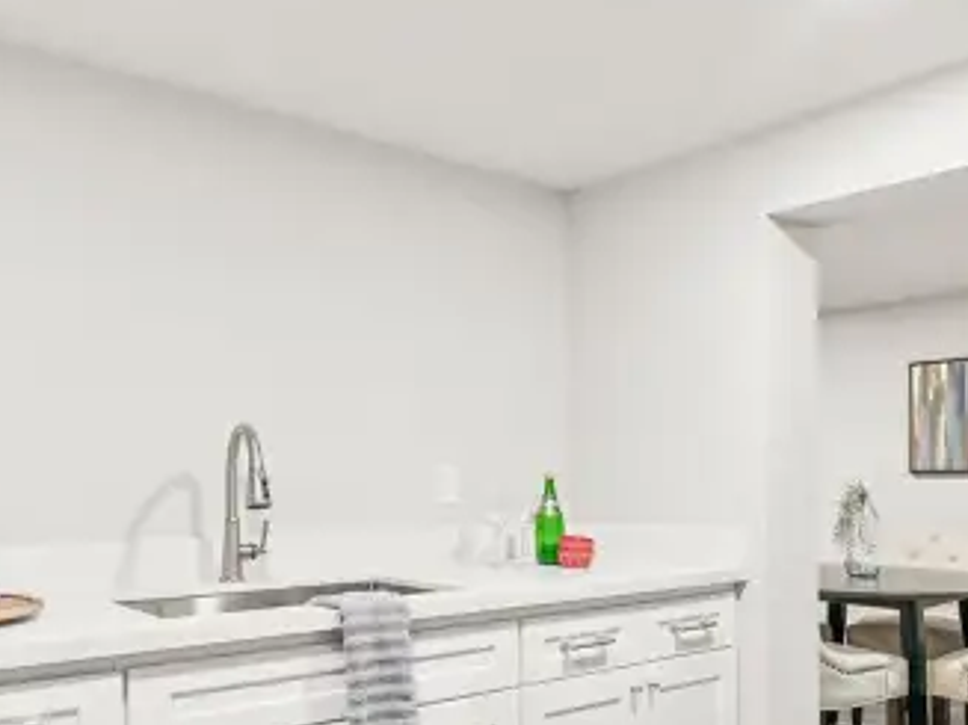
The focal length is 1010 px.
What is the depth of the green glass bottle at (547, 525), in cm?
299.2
